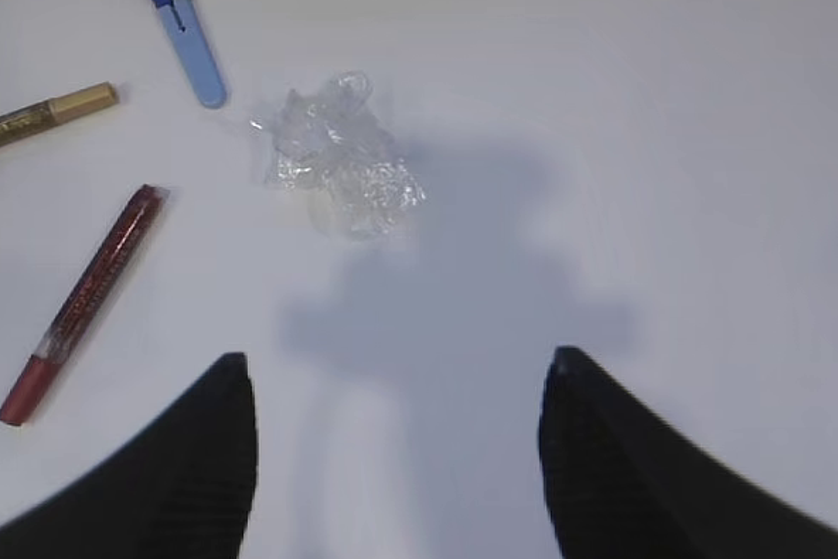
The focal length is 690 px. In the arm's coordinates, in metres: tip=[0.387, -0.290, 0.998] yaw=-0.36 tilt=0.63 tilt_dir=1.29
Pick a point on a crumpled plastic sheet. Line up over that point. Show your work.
Crumpled plastic sheet: pixel (341, 173)
Going straight down, the gripper lands at: (410, 365)
Gap right in the image ≈ -0.035 m
Gap up in the image ≈ 0.100 m
Image right, in the arm's axes = (cos(yaw), sin(yaw)) = (cos(-0.36), sin(-0.36)) = (0.936, -0.352)
Image up, in the arm's axes = (-sin(yaw), cos(yaw)) = (0.352, 0.936)
Move = gap right × image right + gap up × image up = -0.035 × (0.936, -0.352) + 0.100 × (0.352, 0.936) = (0.002, 0.106) m
Target = tip + move = (0.387, -0.290) + (0.002, 0.106) = (0.389, -0.184) m
Length of the move = √(0.002² + 0.106²) = 0.106 m
Lined up before the move (within 0.02 m)? 0.106 ≥ 0.02, so no
